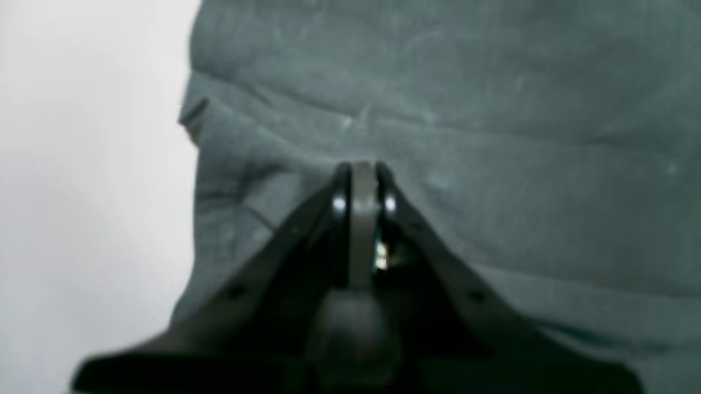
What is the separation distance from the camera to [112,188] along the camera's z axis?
12.5 centimetres

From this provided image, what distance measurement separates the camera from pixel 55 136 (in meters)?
0.126

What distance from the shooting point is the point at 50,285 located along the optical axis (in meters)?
0.125

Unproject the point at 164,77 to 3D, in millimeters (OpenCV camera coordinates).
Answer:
(-83, -53, 127)

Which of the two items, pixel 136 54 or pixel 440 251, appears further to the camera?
pixel 136 54

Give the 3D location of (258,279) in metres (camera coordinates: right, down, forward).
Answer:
(-0.022, 0.018, 0.067)

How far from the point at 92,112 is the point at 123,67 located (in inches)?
0.92

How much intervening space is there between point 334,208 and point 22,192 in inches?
5.54

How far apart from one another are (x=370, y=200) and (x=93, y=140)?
122mm

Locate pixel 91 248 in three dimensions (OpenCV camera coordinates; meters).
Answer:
(-0.113, 0.021, 0.125)

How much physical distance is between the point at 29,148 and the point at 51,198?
0.080 feet

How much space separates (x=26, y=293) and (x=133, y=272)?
0.049 m

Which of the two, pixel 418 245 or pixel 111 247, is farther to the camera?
pixel 111 247

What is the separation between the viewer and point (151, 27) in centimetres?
12.6

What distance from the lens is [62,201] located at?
0.411ft

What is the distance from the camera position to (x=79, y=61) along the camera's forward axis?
12.6 centimetres

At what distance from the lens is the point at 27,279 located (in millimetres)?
125

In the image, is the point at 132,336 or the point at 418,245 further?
the point at 132,336

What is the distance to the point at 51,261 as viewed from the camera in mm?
125

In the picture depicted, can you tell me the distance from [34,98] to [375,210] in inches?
6.15

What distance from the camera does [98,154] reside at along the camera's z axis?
125mm
